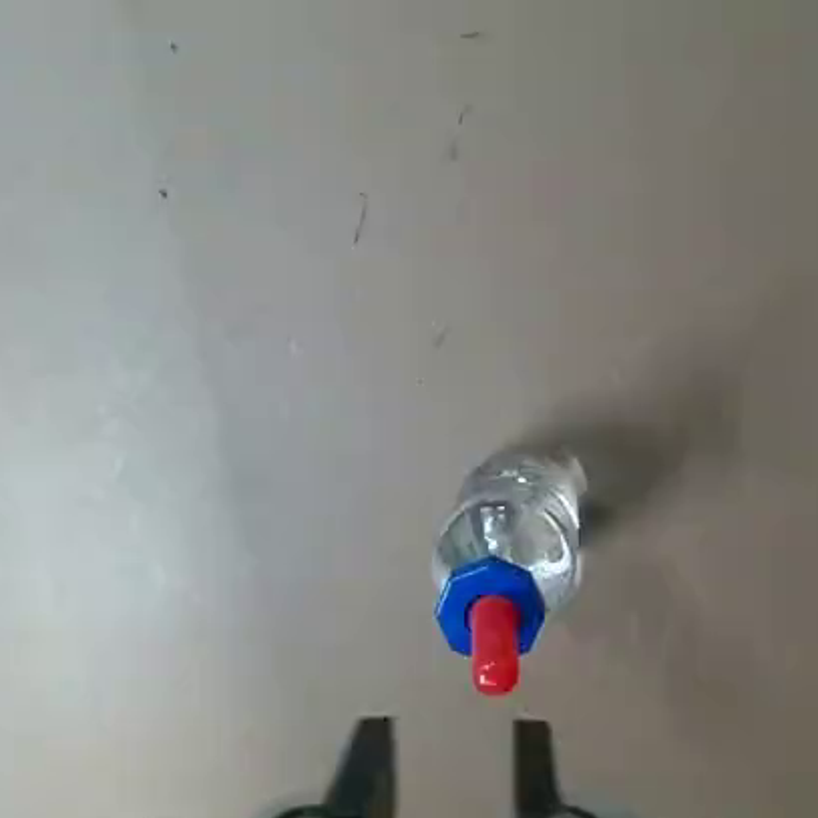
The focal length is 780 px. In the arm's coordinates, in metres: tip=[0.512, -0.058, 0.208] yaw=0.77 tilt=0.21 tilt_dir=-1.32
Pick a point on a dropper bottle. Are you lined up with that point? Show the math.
Dropper bottle: pixel (511, 539)
Spot straight below the gripper: (514, 531)
Error right in the image ≈ -0.001 m
Error up in the image ≈ -0.004 m
Image right, in the arm's axes = (cos(yaw), sin(yaw)) = (cos(0.77), sin(0.77)) = (0.718, 0.696)
Image up, in the arm's axes = (-sin(yaw), cos(yaw)) = (-0.696, 0.718)
Move = error right * image right + error up * image up = -0.001 * (0.718, 0.696) + (-0.004) * (-0.696, 0.718) = (0.002, -0.004) m
New position = tip + move = (0.512, -0.058) + (0.002, -0.004) = (0.514, -0.062) m
Length of the move = sqrt(0.002^2 + (-0.004)^2) = 0.004 m
Lined up (within 0.02 m)? 0.004 < 0.02, so yes
